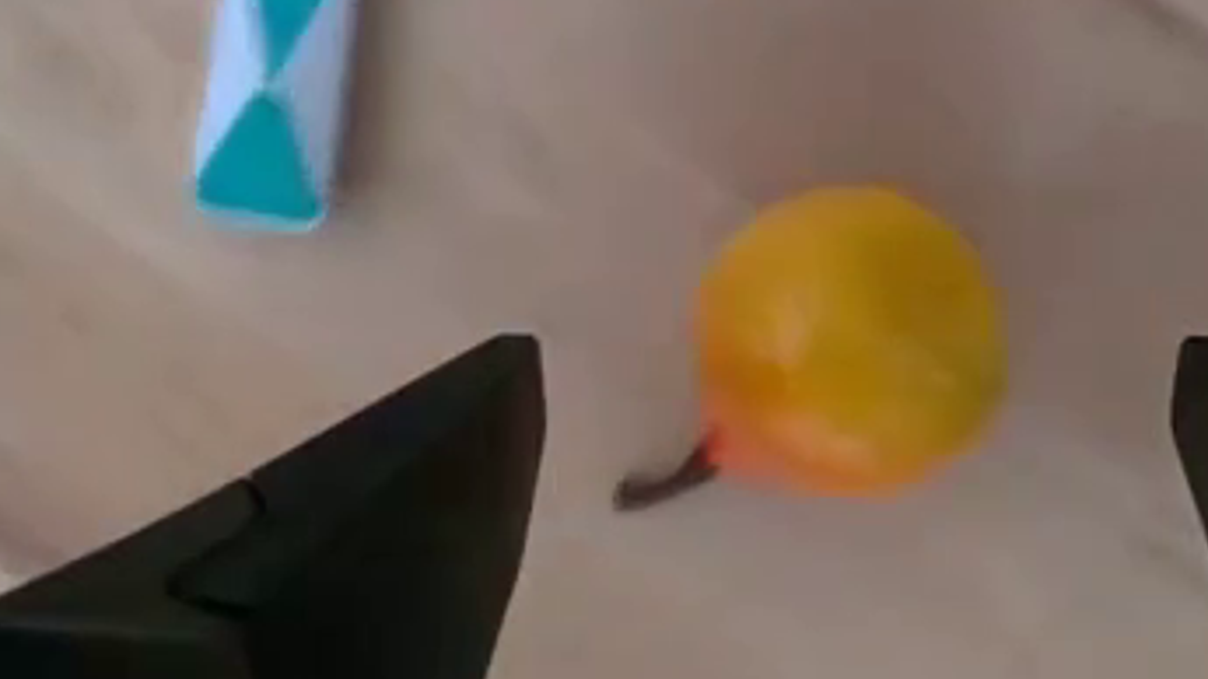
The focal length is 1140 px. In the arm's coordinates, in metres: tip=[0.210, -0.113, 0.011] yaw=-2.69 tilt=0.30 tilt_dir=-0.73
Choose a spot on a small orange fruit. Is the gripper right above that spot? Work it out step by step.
Small orange fruit: at (849, 337)
Going straight down, the gripper lands at: (870, 396)
Error right in the image ≈ -0.002 m
Error up in the image ≈ 0.008 m
Image right, in the arm's axes = (cos(yaw), sin(yaw)) = (cos(-2.69), sin(-2.69)) = (-0.900, -0.436)
Image up, in the arm's axes = (-sin(yaw), cos(yaw)) = (0.436, -0.900)
Move = error right × image right + error up × image up = -0.002 × (-0.900, -0.436) + 0.008 × (0.436, -0.900) = (0.005, -0.006) m
Goal = tip + move = (0.210, -0.113) + (0.005, -0.006) = (0.215, -0.119) m
Length of the move = √(0.005² + (-0.006)²) = 0.008 m
Lined up (within 0.02 m)? 0.008 < 0.02, so yes
